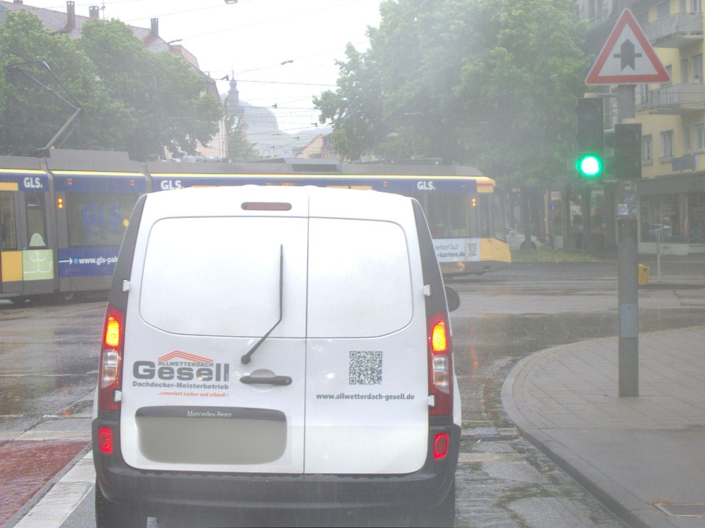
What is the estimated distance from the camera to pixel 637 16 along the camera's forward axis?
14745mm

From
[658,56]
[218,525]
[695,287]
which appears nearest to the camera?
[218,525]

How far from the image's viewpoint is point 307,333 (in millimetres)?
6840

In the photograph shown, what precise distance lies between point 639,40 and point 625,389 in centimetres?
344

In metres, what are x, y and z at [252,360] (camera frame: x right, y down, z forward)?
(-0.46, 0.44, 6.89)

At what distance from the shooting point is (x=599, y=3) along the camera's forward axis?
12051mm

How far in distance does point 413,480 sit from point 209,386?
3.34 feet

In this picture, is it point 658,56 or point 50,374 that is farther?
point 658,56

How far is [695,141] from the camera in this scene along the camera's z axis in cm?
1181

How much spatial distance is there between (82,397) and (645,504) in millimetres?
3486

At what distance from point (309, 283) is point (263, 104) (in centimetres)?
84

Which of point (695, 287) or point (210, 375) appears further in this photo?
point (695, 287)

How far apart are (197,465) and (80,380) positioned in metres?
0.66

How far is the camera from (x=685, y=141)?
465 inches

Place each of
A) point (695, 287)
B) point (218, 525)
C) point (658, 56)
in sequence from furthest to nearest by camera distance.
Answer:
point (658, 56) > point (695, 287) > point (218, 525)

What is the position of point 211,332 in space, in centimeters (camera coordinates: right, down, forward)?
(-64, 31, 685)

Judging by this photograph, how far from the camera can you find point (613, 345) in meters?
20.5

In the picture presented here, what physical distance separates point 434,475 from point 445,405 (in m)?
0.32

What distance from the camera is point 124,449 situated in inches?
273

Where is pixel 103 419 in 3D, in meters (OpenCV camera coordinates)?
(-1.14, 0.71, 6.94)

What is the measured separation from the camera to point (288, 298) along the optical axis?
6.84 m

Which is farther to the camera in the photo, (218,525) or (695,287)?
(695,287)

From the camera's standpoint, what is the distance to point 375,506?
6775 millimetres
